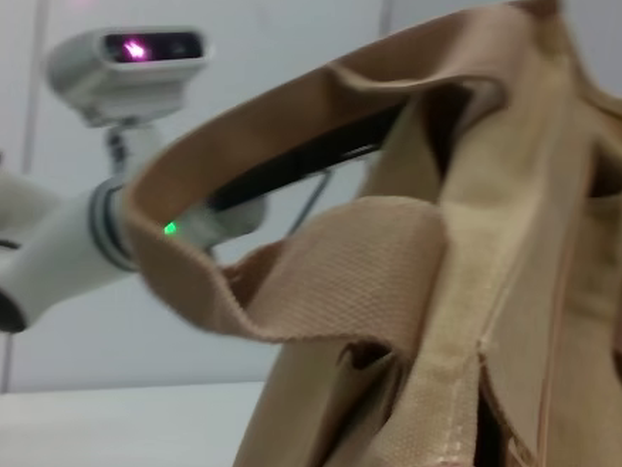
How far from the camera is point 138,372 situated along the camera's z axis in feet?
3.259

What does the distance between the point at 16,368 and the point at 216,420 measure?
0.221m

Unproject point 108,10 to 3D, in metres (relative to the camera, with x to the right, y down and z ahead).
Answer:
(-0.215, -0.237, 0.923)

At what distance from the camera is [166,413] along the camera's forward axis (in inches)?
35.85

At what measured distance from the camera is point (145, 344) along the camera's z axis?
99.3 cm

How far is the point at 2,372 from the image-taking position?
0.911 metres

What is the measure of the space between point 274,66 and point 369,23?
0.144 meters

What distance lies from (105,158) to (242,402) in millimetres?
311

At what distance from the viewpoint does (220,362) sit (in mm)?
1045

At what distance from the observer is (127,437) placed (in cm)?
82.1

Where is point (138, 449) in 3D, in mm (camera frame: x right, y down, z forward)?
(-156, 196, 792)

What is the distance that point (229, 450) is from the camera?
81.3 cm

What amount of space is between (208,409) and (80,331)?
0.165 meters

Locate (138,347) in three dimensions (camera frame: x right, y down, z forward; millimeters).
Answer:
(-196, 129, 990)

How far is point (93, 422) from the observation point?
859mm

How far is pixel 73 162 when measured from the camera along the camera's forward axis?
92.8 centimetres

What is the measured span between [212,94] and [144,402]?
1.160 feet
